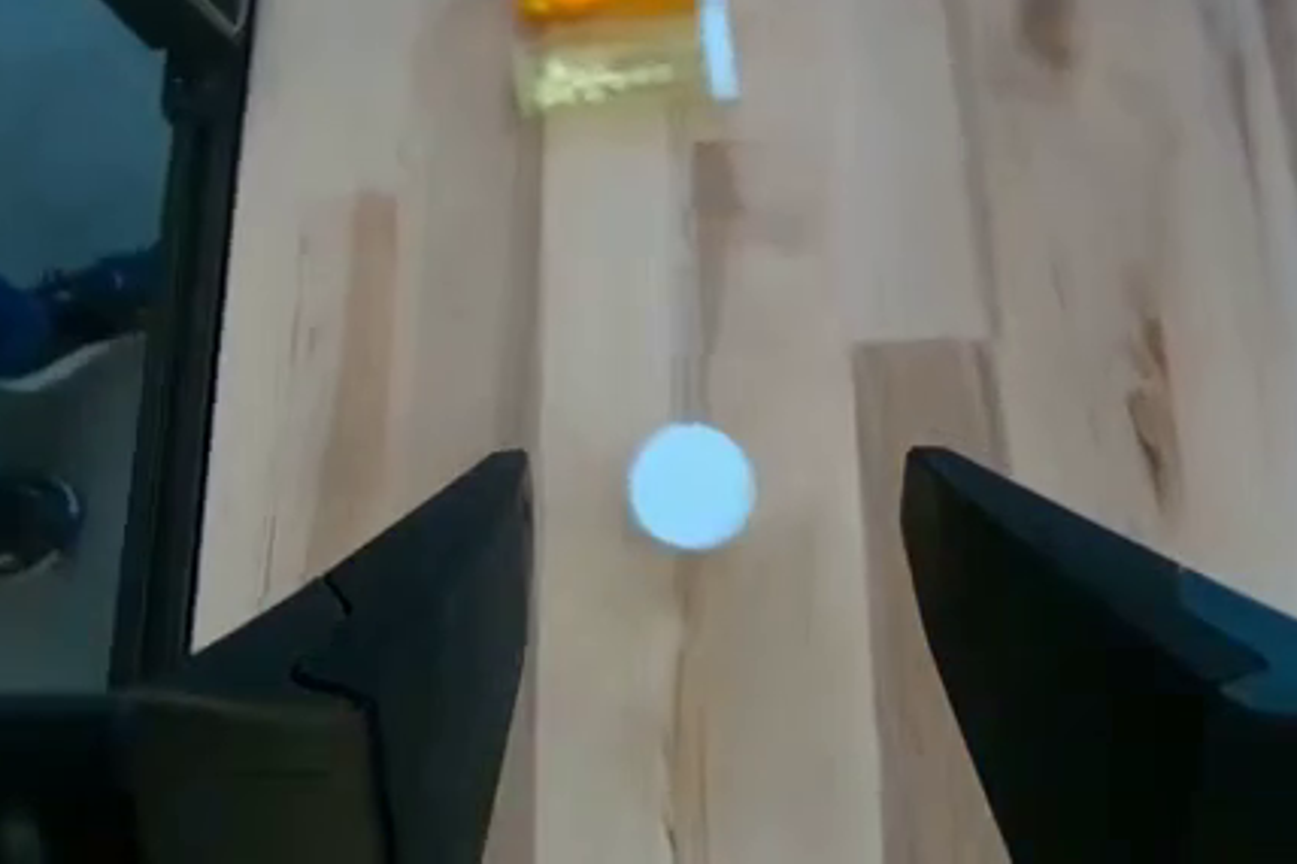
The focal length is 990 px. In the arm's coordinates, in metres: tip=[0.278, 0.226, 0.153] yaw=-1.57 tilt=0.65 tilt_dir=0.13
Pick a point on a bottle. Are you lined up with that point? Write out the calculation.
Bottle: at (692, 486)
Where the gripper would land if lowered straight down: (736, 558)
Error right in the picture ≈ -0.009 m
Error up in the picture ≈ 0.012 m
Picture right, in the arm's axes = (cos(yaw), sin(yaw)) = (cos(-1.57), sin(-1.57)) = (0.001, -1.000)
Picture up, in the arm's axes = (-sin(yaw), cos(yaw)) = (1.000, 0.001)
Move = error right × picture right + error up × picture up = -0.009 × (0.001, -1.000) + 0.012 × (1.000, 0.001) = (0.012, 0.009) m
Target = tip + move = (0.278, 0.226) + (0.012, 0.009) = (0.290, 0.235) m
Distance to move = √(0.012² + 0.009²) = 0.015 m
Lined up (within 0.02 m)? 0.015 < 0.02, so yes
